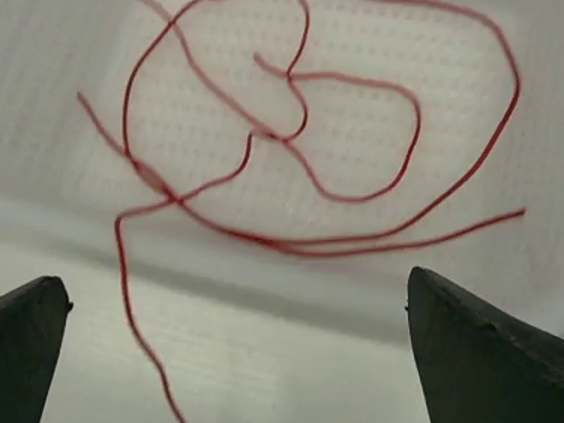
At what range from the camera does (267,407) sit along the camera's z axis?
33.7 centimetres

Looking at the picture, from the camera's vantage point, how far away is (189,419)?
1.119ft

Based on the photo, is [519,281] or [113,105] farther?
[113,105]

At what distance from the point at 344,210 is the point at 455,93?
0.103 meters

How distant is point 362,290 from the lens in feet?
0.808

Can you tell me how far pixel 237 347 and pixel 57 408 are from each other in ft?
0.387

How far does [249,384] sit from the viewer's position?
34.2 cm

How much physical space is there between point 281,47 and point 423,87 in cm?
10.0

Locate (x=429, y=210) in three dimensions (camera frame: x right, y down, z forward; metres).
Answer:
(0.087, 0.000, 0.355)

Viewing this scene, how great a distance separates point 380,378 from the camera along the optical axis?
1.090 ft

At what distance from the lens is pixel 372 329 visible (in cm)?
34.1

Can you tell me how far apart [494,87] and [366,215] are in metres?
0.114

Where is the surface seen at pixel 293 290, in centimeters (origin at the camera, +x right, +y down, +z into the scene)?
(0.5, 3.3, 25.1)

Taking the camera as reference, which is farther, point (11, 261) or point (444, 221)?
point (11, 261)

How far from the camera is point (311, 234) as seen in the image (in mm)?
362

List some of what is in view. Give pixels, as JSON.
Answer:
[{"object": "red cable", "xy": [290, 122]}]

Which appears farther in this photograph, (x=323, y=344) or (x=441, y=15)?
(x=441, y=15)

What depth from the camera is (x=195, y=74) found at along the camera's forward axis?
411mm
